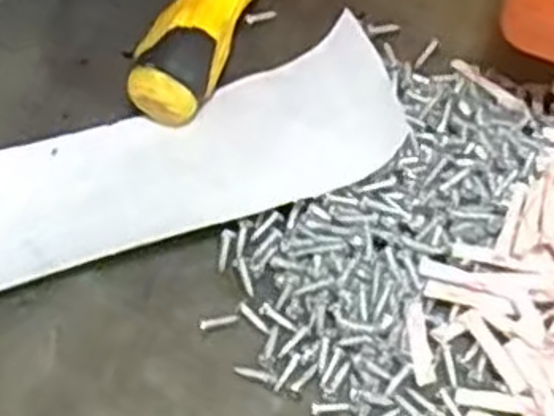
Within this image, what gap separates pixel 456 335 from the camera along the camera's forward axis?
0.991 feet

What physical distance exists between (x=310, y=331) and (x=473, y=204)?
6.7 centimetres

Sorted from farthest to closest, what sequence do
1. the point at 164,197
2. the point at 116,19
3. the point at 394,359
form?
the point at 116,19 → the point at 164,197 → the point at 394,359

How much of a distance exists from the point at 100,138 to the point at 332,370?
0.123 meters

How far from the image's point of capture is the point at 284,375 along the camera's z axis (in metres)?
0.301

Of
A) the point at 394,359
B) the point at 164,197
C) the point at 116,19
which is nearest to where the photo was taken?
the point at 394,359

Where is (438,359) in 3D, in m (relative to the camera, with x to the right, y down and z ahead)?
(0.049, 0.046, 0.299)

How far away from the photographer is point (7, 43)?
37.1 cm

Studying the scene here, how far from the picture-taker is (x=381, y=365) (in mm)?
299

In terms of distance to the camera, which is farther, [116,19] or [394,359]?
[116,19]

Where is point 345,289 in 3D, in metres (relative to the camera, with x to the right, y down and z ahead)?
(0.022, 0.026, 0.310)

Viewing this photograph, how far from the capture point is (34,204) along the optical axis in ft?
1.092

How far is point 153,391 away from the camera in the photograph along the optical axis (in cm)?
30.7

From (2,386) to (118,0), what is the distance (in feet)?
0.532

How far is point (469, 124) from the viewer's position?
332 millimetres

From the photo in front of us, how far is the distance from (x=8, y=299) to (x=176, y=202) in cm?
6.4

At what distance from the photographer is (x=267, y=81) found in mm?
352

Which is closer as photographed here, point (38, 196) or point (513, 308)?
point (513, 308)

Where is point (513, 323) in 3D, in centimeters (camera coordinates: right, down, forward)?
(7.2, 3.5, 29.9)

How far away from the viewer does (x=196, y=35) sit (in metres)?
0.342

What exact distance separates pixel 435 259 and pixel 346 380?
0.049 metres

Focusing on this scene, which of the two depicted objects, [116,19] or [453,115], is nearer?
[453,115]

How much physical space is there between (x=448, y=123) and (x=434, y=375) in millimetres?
89
